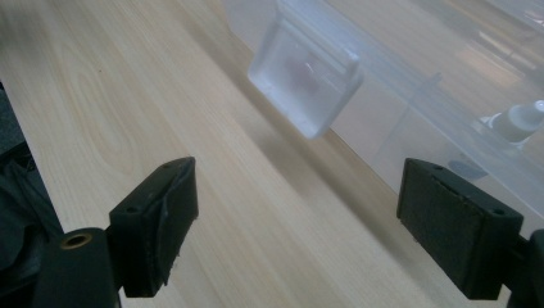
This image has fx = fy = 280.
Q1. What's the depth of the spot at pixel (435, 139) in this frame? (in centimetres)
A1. 13.3 cm.

